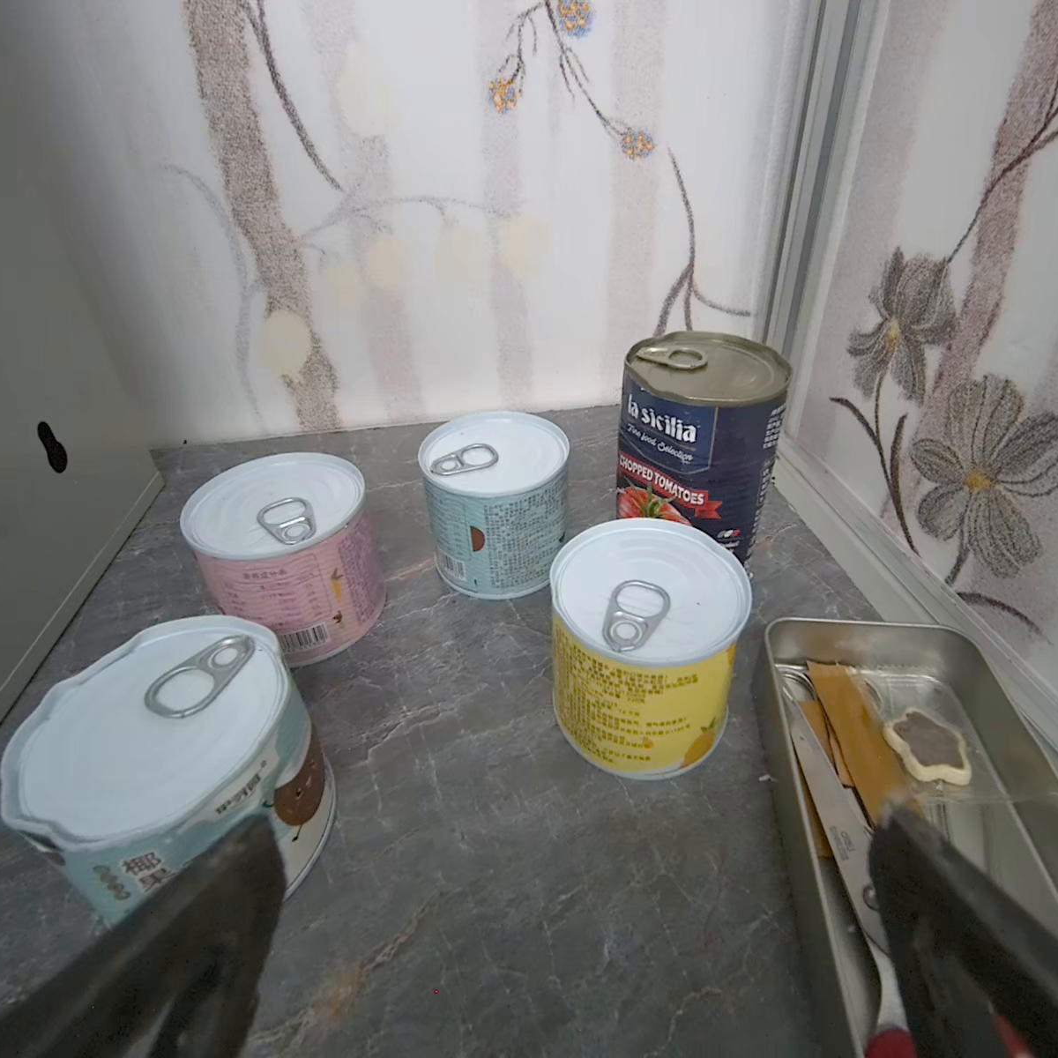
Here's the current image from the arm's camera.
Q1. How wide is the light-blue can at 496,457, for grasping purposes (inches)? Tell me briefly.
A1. roughly 2.6 in

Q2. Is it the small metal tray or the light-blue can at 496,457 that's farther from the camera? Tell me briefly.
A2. The light-blue can is the more distant one.

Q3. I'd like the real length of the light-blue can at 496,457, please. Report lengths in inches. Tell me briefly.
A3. About 3.7 in.

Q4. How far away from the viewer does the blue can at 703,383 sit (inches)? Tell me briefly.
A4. Maybe 10.1 in.

